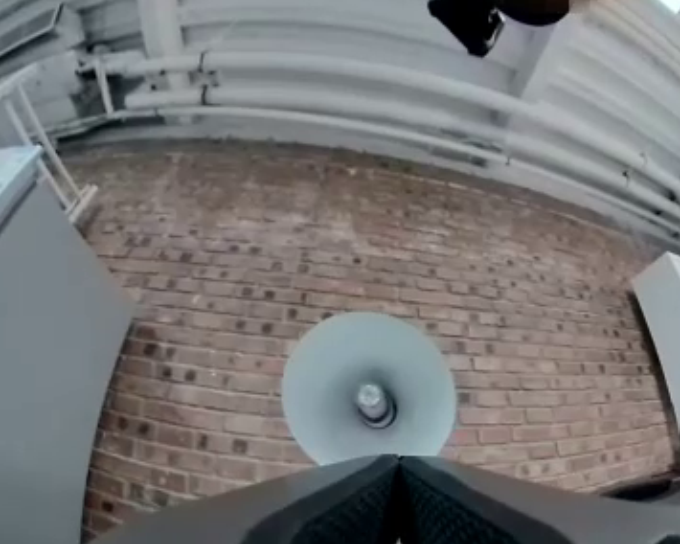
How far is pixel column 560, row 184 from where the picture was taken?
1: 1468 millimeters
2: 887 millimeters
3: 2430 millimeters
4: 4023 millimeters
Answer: 1: 1468 millimeters
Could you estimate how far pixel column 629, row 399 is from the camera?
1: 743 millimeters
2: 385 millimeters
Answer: 1: 743 millimeters
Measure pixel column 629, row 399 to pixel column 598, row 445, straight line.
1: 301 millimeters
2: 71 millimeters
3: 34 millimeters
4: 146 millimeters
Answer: 1: 301 millimeters
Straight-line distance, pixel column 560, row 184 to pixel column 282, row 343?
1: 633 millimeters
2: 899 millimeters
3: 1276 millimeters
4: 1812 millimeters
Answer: 4: 1812 millimeters
